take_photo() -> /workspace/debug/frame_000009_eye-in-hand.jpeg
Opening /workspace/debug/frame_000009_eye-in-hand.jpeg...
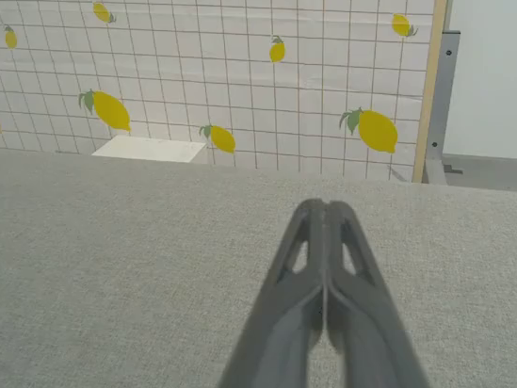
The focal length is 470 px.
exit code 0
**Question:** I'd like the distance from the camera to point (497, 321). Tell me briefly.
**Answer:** It's roughly 0.271 meters from the lens.

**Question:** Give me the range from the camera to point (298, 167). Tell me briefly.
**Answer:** Looks like 0.989 meters.

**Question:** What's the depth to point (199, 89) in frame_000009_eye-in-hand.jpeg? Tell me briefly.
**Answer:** 0.973 meters, roughly.

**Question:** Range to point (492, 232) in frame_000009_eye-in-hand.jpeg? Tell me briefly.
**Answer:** It's 0.351 meters away.

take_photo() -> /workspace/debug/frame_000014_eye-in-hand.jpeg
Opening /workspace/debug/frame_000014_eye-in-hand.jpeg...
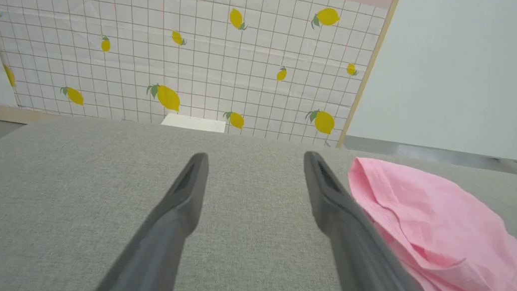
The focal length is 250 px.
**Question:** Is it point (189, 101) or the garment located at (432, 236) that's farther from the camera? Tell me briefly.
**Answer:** Point (189, 101).

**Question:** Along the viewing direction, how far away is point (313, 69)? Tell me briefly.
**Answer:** It's about 0.845 meters away.

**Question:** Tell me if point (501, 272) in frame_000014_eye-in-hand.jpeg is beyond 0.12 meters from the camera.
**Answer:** Yes.

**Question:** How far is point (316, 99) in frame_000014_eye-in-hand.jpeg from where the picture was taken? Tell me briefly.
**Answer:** Estimated at 0.899 meters.

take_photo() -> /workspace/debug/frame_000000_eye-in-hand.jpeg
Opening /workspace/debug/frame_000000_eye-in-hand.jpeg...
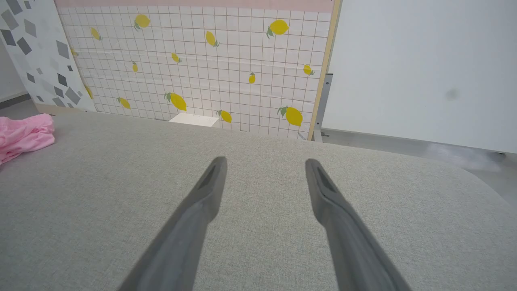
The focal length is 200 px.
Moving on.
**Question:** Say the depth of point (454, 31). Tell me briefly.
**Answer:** About 0.756 meters from the camera.

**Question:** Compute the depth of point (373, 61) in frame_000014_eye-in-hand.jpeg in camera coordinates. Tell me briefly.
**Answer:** Its depth is about 0.840 meters.

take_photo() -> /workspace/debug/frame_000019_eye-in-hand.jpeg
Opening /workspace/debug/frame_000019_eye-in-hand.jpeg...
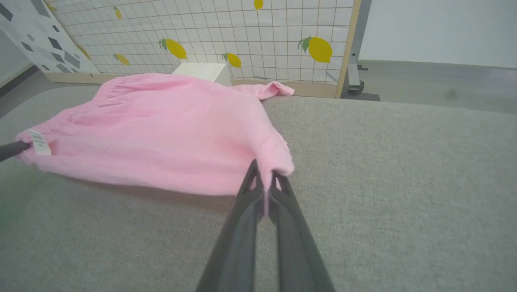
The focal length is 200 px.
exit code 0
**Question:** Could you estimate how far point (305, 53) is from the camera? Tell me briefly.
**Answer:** It's 0.712 meters away.

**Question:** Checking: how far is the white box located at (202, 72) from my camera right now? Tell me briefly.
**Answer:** Estimated at 0.816 meters.

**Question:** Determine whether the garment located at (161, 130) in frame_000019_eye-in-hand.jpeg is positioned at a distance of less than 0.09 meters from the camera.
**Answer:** No.

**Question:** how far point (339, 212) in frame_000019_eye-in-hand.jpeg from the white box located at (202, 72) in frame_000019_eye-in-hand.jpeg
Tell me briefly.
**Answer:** ~0.791 meters

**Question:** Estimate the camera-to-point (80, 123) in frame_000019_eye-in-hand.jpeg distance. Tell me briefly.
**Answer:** The depth is 0.252 meters.

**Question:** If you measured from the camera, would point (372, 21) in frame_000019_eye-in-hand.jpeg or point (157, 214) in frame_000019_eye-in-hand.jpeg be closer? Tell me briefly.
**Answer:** Point (157, 214) in frame_000019_eye-in-hand.jpeg is the nearer one.

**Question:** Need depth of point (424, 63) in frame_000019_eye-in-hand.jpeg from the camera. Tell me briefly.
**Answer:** Its depth is about 0.779 meters.

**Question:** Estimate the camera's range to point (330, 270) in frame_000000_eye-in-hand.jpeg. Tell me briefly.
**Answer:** Maybe 0.204 meters.

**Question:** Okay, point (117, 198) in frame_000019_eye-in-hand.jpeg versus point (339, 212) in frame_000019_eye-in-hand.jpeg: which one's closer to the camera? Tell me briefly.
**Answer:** Point (339, 212) in frame_000019_eye-in-hand.jpeg is closer.

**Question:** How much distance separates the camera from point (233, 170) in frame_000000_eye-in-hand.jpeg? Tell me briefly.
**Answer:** Its depth is about 0.333 meters.

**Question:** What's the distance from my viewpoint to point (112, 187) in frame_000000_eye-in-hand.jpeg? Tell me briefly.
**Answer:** Around 0.288 meters.

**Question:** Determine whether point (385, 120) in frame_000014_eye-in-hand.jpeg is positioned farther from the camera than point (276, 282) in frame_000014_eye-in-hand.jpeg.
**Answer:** Yes.

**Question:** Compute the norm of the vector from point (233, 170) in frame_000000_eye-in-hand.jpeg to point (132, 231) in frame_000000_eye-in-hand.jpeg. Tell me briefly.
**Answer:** Around 0.159 meters.

